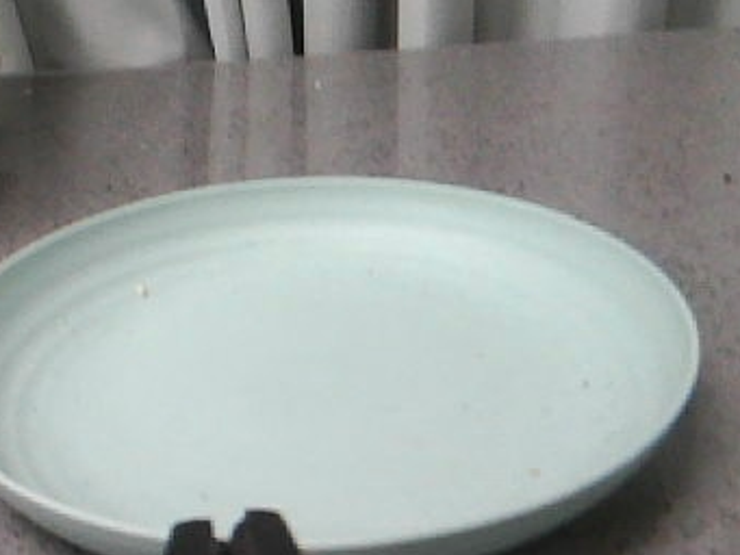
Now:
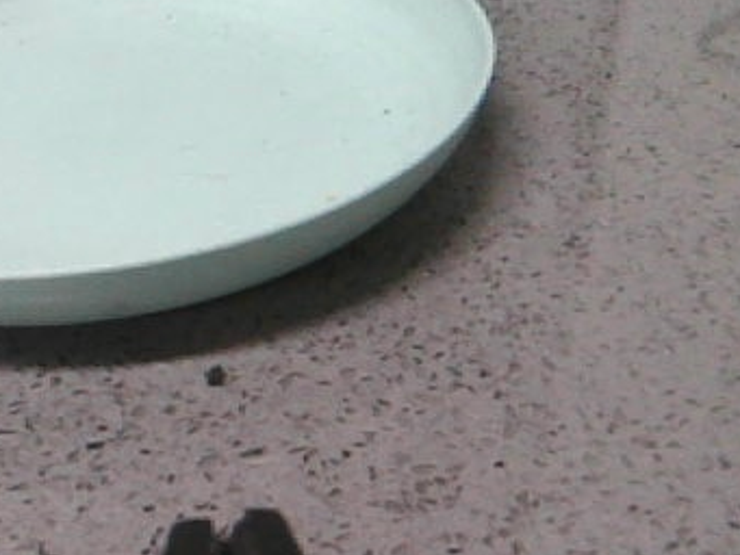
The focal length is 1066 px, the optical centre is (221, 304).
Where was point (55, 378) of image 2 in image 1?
out of view
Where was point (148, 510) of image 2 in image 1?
out of view
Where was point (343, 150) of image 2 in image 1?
[544, 422]
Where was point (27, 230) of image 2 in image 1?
[244, 482]
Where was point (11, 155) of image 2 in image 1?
[229, 403]
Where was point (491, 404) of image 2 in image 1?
out of view
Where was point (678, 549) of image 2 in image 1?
out of view
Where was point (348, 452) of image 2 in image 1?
out of view
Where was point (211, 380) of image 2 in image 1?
out of view
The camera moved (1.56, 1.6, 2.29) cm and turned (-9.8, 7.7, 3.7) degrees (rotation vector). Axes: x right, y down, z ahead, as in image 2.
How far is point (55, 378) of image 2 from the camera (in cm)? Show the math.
Same point in image 1: out of view, so can't triangulate
Depth by eye ~ 20.7 cm
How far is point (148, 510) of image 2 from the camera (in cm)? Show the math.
Same point in image 1: out of view, so can't triangulate
Depth by eye ~ 17.9 cm
